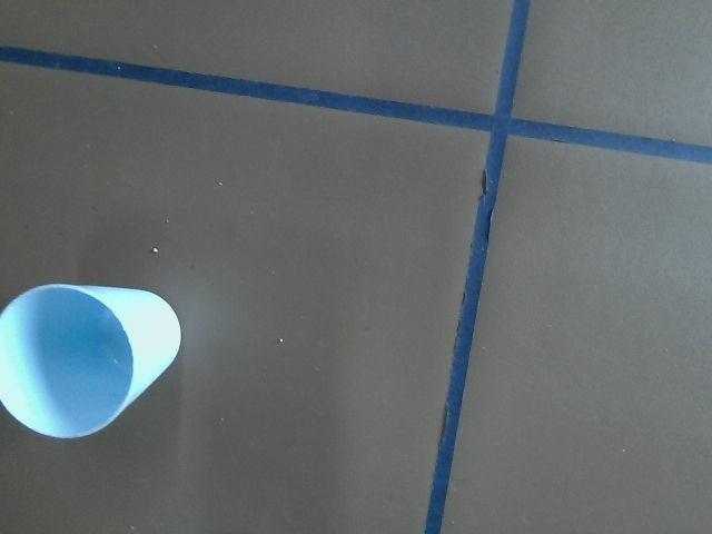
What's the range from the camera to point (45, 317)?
Approximately 28.3 cm.

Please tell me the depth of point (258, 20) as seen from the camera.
Approximately 32.3 cm.

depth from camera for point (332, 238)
Approximately 32.8 cm.

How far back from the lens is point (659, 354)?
Approximately 31.9 cm.

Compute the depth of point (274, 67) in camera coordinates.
Approximately 32.4 cm.

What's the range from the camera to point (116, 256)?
Approximately 33.7 cm.

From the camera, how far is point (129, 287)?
Approximately 33.7 cm.

